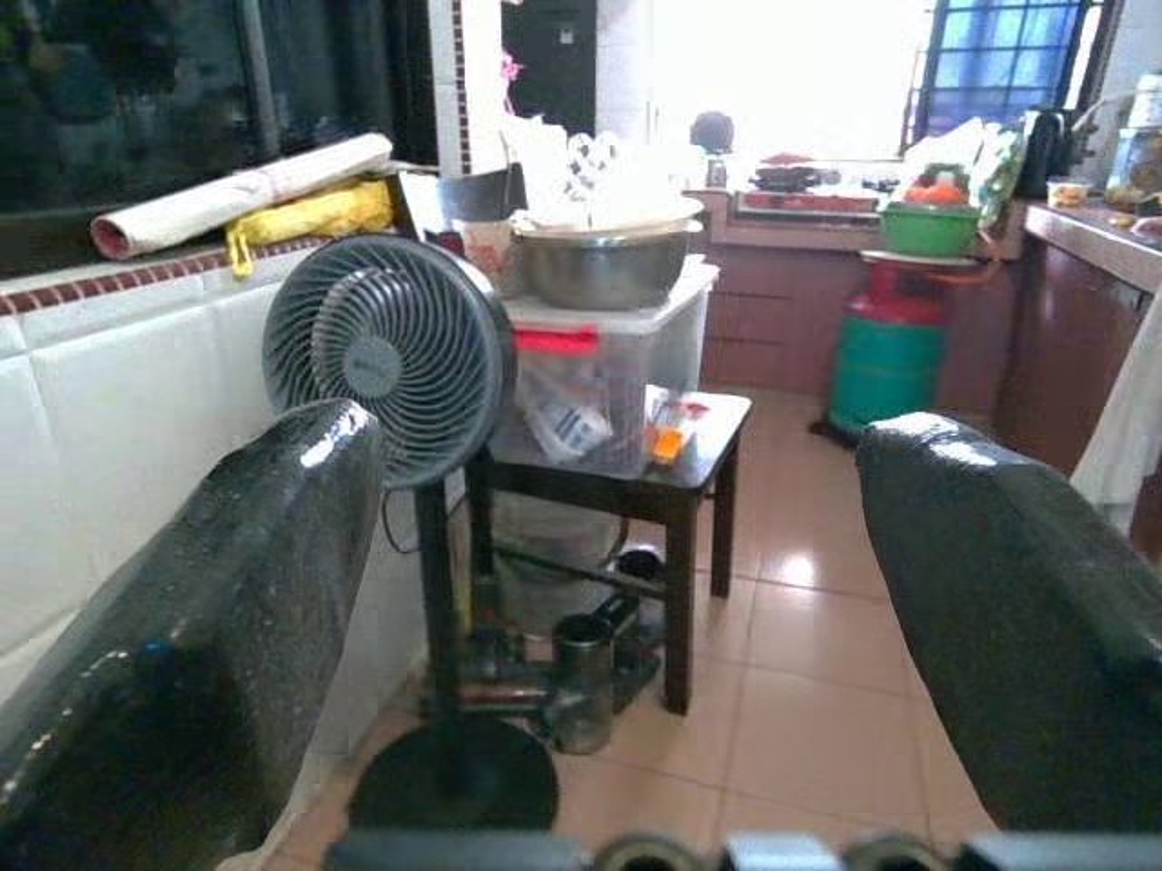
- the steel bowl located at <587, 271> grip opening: 10 centimeters
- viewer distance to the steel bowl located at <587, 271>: 99 centimeters
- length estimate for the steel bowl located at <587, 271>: 23 centimeters
